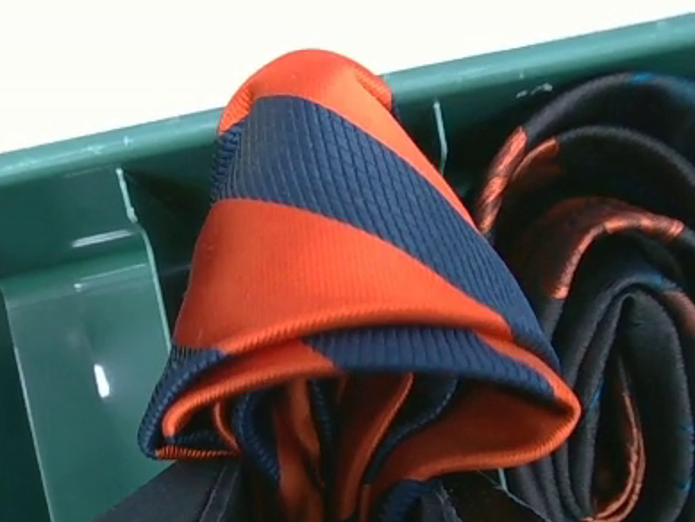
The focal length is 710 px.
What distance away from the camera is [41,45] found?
214 millimetres

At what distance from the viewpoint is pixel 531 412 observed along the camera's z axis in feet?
0.332

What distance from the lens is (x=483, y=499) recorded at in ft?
0.295

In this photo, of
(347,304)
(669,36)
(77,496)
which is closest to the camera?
(347,304)

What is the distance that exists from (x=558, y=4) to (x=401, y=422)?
16.6 centimetres

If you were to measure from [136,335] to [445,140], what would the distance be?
0.357ft

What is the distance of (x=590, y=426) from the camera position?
143 millimetres

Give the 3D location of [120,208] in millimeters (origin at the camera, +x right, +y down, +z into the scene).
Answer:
(-53, -12, 165)

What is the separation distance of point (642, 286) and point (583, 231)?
0.016 m

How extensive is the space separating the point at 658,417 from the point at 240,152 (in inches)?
4.04

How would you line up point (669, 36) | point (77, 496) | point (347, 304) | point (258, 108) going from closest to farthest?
1. point (347, 304)
2. point (258, 108)
3. point (669, 36)
4. point (77, 496)

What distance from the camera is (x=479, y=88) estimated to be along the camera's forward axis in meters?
0.138

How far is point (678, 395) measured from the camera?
0.141 m

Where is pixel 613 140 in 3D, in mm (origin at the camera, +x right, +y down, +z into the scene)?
(54, -24, 146)

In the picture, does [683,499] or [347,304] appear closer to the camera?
[347,304]

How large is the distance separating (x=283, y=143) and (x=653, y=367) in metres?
0.090

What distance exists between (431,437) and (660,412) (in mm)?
70

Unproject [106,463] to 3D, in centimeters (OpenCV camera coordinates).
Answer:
(-7.2, 6.0, 20.3)

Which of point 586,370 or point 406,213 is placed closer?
point 406,213

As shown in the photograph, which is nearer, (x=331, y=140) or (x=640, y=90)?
(x=331, y=140)

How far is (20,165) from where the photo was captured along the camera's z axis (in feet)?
0.432

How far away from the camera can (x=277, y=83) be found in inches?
4.59

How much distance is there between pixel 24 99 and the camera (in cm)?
21.3
